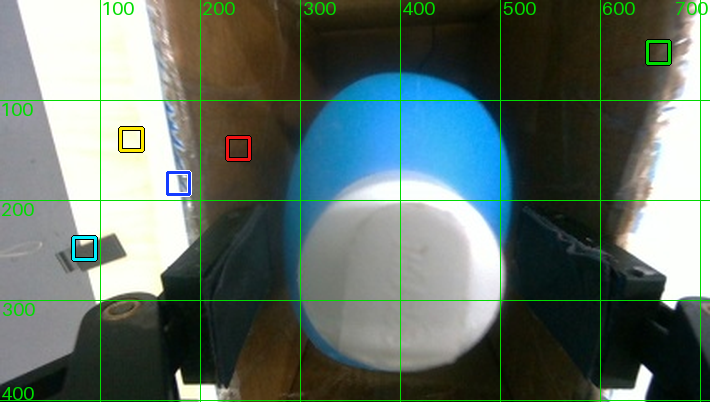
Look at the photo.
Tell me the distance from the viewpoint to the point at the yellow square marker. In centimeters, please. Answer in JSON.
{"value_cm": 27.0}
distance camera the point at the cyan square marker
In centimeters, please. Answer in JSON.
{"value_cm": 30.1}
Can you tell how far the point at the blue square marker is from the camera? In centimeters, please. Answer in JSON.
{"value_cm": 8.4}
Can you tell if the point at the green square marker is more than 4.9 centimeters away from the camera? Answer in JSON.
{"value": true}
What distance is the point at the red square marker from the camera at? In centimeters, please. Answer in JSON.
{"value_cm": 10.5}
